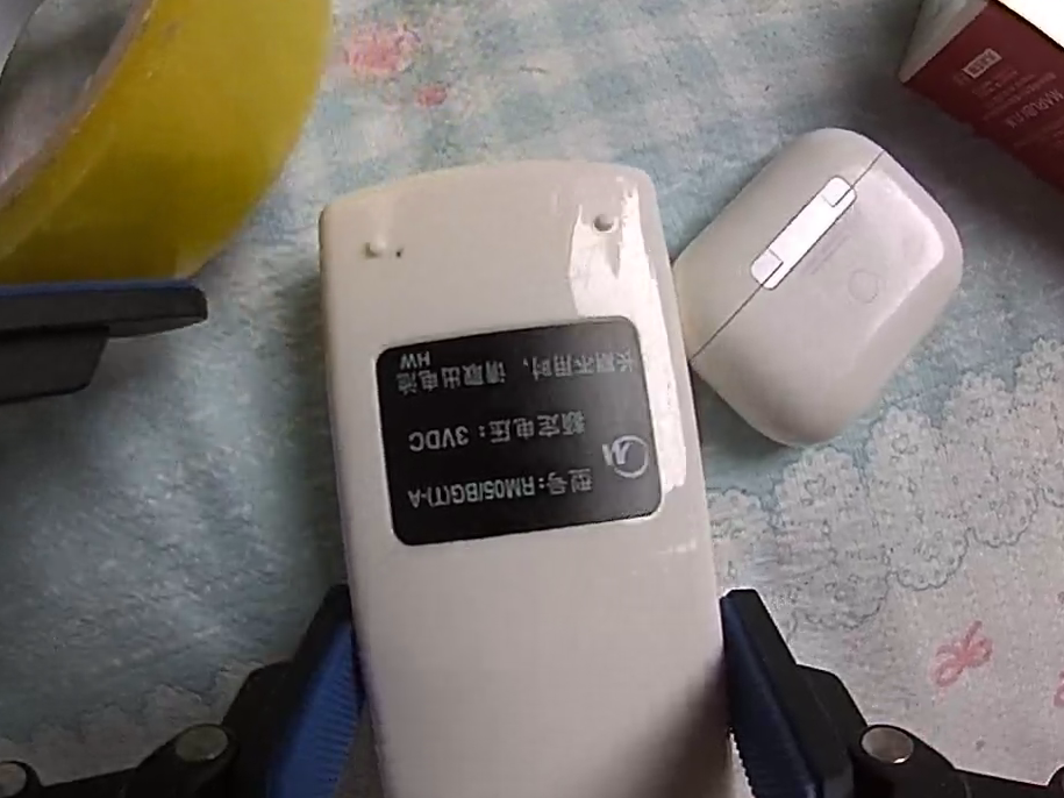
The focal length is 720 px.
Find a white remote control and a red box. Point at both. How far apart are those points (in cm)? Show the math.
White remote control: at (521, 486), depth ≈ 10.2 cm
Red box: at (1044, 40), depth ≈ 9.1 cm
Offset in the image plane ≈ 12.3 cm
Depth offset = 10.2 - 9.1 = 1.1 cm
Total distance = √(offset in the image plane² + depth offset²) = √(12.3² + 1.1²) = 12.3 cm
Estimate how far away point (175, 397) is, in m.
0.13
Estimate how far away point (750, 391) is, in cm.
11.7
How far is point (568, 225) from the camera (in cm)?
10.6
